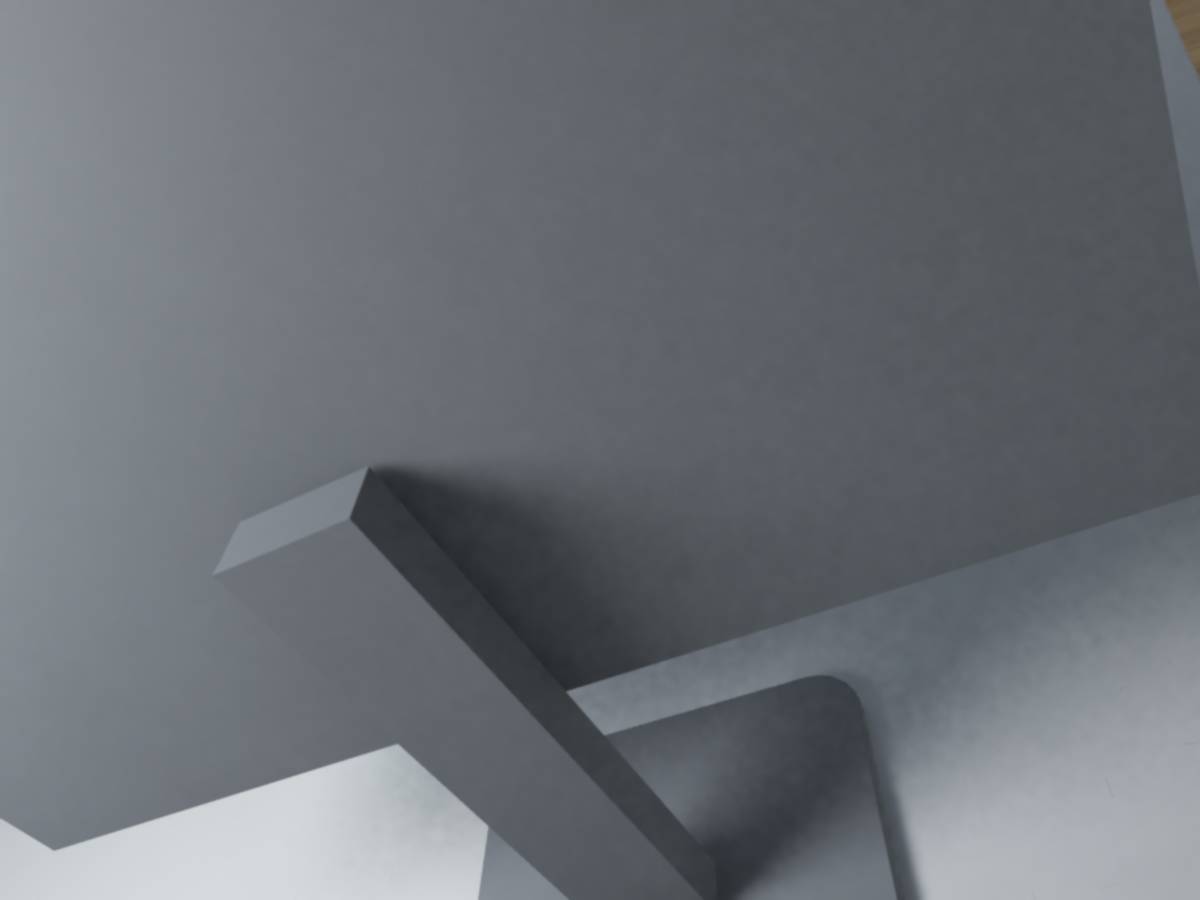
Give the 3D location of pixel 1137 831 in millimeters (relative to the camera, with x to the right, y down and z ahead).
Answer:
(215, 152, 373)

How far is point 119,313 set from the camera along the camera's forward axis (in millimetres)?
270

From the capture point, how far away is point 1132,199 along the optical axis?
237 mm

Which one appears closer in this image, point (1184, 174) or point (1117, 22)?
point (1117, 22)

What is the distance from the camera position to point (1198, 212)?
0.621 metres

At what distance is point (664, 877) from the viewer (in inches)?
15.87

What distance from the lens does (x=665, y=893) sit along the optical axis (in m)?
0.412

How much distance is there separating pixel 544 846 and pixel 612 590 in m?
0.133

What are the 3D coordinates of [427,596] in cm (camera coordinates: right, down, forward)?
(-5.6, 4.7, 30.2)

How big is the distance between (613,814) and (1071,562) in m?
0.271

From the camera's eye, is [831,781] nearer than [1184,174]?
Yes

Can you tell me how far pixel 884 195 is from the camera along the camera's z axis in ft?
0.783

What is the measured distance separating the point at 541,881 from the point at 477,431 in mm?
298

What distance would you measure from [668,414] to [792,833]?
0.250 metres

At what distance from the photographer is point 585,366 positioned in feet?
0.900

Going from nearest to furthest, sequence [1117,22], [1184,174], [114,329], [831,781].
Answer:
[1117,22], [114,329], [831,781], [1184,174]

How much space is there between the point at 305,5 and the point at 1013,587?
0.425 meters

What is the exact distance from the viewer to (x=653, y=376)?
0.904 feet

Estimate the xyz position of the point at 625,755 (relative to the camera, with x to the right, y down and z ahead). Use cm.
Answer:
(1.4, 16.8, 51.4)

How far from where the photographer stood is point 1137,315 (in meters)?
0.257

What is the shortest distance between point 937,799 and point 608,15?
0.363 metres

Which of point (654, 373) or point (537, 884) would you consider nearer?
point (654, 373)

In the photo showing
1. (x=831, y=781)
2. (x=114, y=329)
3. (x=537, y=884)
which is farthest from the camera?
(x=537, y=884)
